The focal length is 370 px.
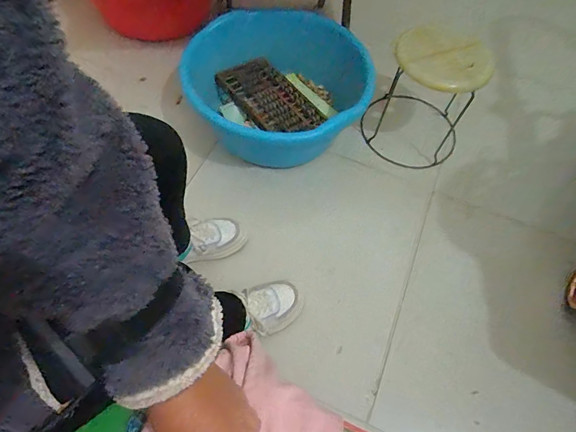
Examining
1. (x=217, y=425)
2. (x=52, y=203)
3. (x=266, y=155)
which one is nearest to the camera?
(x=52, y=203)

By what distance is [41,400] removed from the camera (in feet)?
0.905

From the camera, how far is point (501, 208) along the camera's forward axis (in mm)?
1049

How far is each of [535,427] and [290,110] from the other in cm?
89.3

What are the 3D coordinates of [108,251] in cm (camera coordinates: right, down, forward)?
(-11.6, 2.3, 23.9)

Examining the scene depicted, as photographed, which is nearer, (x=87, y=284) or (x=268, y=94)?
(x=87, y=284)

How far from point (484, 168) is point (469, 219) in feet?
0.549

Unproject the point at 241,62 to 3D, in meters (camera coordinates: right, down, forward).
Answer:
(-0.143, -0.470, 1.128)

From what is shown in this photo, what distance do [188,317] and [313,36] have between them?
0.936m

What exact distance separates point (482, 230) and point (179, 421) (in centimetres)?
96.2

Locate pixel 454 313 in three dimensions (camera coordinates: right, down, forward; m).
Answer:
(0.397, 0.232, 0.880)

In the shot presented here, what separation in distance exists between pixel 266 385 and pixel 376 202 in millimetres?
707

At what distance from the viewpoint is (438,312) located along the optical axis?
2.873 ft

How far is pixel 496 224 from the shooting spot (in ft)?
3.396

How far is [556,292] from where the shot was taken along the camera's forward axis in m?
0.952

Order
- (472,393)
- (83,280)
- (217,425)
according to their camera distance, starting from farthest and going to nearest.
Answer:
(472,393)
(217,425)
(83,280)

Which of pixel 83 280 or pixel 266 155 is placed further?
pixel 266 155

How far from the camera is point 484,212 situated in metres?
1.040

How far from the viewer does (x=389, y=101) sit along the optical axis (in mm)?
1123

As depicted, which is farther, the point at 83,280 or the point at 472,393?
the point at 472,393

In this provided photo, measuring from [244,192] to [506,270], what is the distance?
2.410ft

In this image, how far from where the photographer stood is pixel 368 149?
1.069 meters

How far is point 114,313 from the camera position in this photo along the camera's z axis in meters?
0.242
